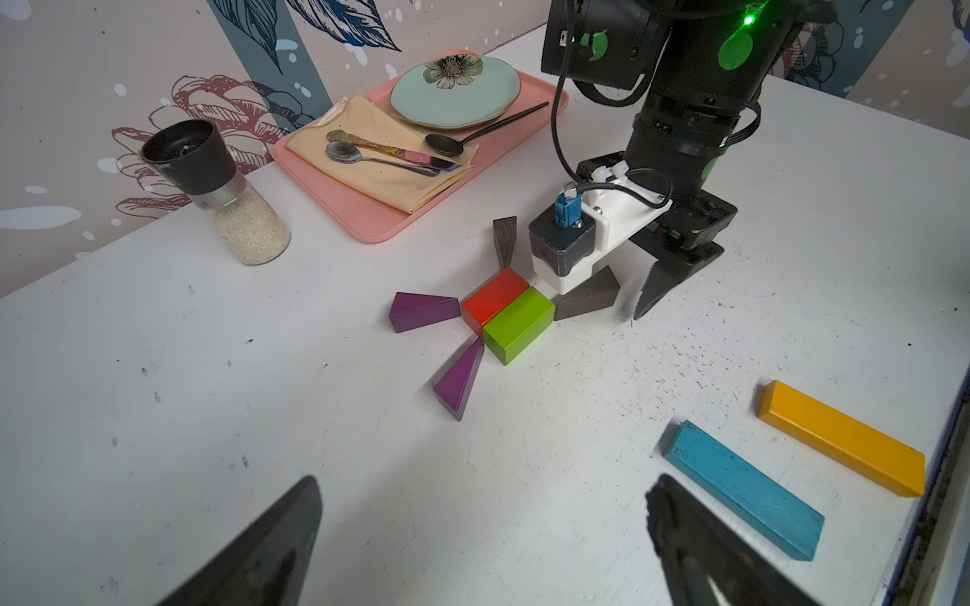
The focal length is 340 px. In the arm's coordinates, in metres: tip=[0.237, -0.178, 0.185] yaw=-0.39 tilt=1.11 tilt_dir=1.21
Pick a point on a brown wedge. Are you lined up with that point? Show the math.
Brown wedge: at (504, 240)
Spot straight below the gripper: (499, 533)
Error right in the picture ≈ 0.013 m
Error up in the picture ≈ 0.231 m
Picture right, in the arm's axes = (cos(yaw), sin(yaw)) = (cos(-0.39), sin(-0.39)) = (0.925, -0.380)
Picture up, in the arm's axes = (-sin(yaw), cos(yaw)) = (0.380, 0.925)
Move = error right · picture right + error up · picture up = 0.013 · (0.925, -0.380) + 0.231 · (0.380, 0.925) = (0.100, 0.209) m
Goal = tip + move = (0.237, -0.178) + (0.100, 0.209) = (0.337, 0.031) m
Distance to move = √(0.100² + 0.209²) = 0.232 m
Lined up (within 0.02 m)? 0.232 ≥ 0.02, so no
